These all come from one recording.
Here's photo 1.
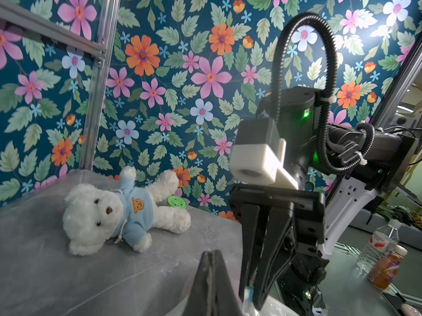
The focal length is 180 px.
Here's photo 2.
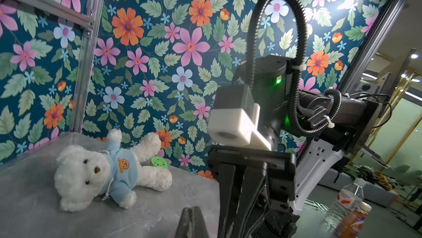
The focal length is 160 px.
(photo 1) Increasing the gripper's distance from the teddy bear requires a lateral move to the right.
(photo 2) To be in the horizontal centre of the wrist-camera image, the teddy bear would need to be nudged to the right.
